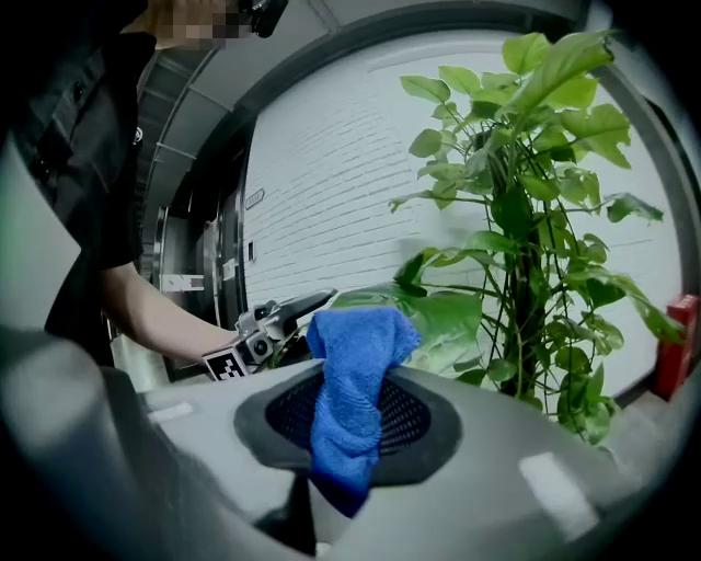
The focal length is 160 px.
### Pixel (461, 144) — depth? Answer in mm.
Depth: 406 mm.

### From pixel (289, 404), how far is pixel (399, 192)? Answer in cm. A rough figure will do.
My estimate is 85 cm.

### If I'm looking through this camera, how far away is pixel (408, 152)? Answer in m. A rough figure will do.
0.69 m, roughly.

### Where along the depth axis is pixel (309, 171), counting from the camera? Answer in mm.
The depth is 946 mm.

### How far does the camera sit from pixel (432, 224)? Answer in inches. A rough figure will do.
26 in or so.

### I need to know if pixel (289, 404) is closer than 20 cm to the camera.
Yes

